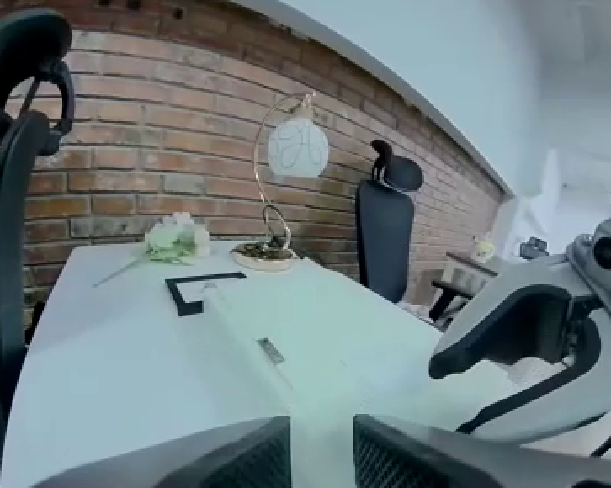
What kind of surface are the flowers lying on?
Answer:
They are lying on a smooth white tabletop.
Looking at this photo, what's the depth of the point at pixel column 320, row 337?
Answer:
~10 inches
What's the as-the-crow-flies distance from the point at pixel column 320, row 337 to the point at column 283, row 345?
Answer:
~2 inches
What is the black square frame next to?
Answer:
It is next to the base of the lamp.
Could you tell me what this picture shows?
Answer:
It shows a white table with a curvy gold lamp, pale flowers and a black square frame on it, with dark high-backed chairs nearby, a brick wall behind, and robot gripper parts in the foreground.
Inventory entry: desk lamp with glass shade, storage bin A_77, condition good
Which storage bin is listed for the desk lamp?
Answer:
Bin A_77
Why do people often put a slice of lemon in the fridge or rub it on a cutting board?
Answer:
Lemon helps to reduce lingering food smells.
